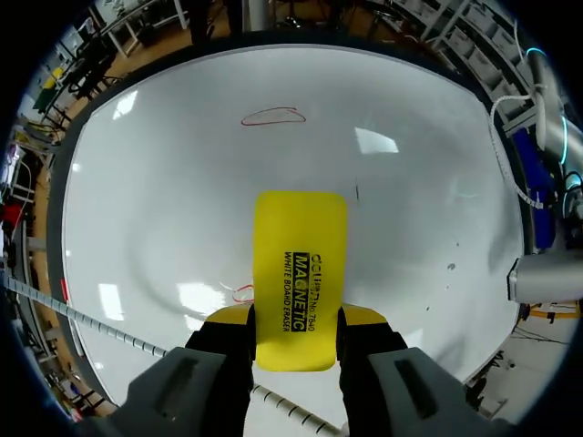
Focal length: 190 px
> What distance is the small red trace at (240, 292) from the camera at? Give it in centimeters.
The small red trace at (240, 292) is at a depth of 15 cm.
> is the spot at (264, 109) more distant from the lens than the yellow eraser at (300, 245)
Yes.
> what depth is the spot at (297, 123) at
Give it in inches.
From the lens, the spot at (297, 123) is about 7 in away.
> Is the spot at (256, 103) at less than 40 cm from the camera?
Yes.
